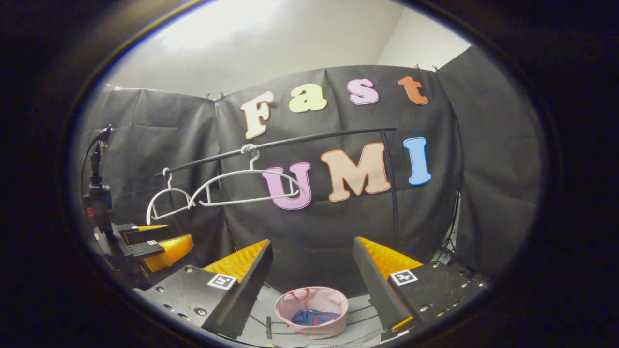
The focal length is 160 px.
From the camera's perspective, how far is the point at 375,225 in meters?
0.828

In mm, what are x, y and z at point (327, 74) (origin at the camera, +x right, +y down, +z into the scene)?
(113, -827, 861)

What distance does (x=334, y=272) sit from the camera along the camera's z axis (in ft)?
2.879

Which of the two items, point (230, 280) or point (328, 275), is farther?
point (328, 275)

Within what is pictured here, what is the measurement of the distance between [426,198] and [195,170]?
1.424 metres

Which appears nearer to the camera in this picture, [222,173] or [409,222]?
[409,222]

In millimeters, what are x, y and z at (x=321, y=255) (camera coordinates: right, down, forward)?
(69, 573, 882)

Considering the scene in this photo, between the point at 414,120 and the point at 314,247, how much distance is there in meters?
1.140

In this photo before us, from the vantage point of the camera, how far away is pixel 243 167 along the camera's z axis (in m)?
0.937

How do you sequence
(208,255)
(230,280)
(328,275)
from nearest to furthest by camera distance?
(230,280) → (208,255) → (328,275)

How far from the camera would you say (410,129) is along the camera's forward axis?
791 millimetres

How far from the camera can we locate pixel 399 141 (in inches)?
31.53

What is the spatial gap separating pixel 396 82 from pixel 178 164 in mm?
1520

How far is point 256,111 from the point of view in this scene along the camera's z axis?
0.912 metres

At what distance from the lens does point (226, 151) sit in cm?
92.9

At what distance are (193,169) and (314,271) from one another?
1084 millimetres

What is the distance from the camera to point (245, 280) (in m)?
0.073

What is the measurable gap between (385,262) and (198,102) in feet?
4.052

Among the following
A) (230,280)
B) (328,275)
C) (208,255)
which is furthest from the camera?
(328,275)

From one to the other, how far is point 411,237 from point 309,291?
770mm

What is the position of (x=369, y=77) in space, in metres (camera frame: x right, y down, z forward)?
(0.413, -0.807, 0.828)

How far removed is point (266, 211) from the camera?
91.7 cm
